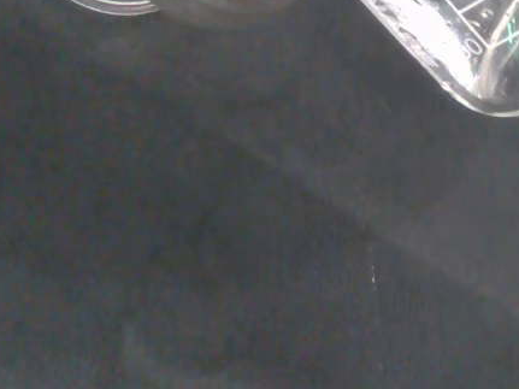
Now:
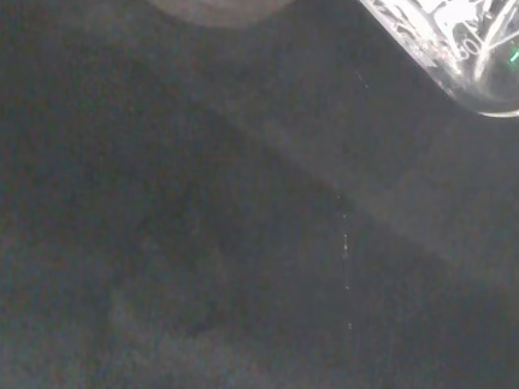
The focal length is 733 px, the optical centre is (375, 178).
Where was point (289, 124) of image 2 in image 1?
[309, 152]
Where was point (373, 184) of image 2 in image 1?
[401, 214]
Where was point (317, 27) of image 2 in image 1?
[336, 54]
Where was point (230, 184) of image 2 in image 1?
[247, 214]
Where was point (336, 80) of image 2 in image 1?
[357, 107]
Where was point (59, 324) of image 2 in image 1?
[67, 359]
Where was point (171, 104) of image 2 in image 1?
[185, 132]
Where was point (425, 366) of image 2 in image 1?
out of view
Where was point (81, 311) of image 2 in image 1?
[90, 345]
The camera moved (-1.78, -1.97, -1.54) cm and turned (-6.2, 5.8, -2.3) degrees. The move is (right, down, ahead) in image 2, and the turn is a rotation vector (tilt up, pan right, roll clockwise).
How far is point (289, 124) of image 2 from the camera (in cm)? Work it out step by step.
In image 1: (309, 152)
Lens distortion: small
With the camera's turn undone = (309, 152) rotated by (6.2, -5.8, 2.3) degrees = (235, 67)
Shift in y = 67 − 124 = -57 px
Pixels from centre = 67 − 178 = -111 px
Depth = (focal length × move down − pixels from centre × move ahead) ÷ shift = (733 × (-1.97) − (-111) × (-1.54)) ÷ (-57) = (-1444.01 − 170.94) ÷ (-57) = -1614.95 ÷ (-57) = 28.3 cm
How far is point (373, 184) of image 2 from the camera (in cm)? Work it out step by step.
In image 1: (401, 214)
Lens distortion: small
With the camera's turn undone = (401, 214) rotated by (6.2, -5.8, 2.3) degrees = (327, 134)
Shift in y = 134 − 184 = -50 px
Pixels from centre = 134 − 178 = -44 px
Depth = (focal length × move down − pixels from centre × move ahead) ÷ shift = (733 × (-1.97) − (-44) × (-1.54)) ÷ (-50) = (-1444.01 − 67.76) ÷ (-50) = -1511.77 ÷ (-50) = 30.2 cm
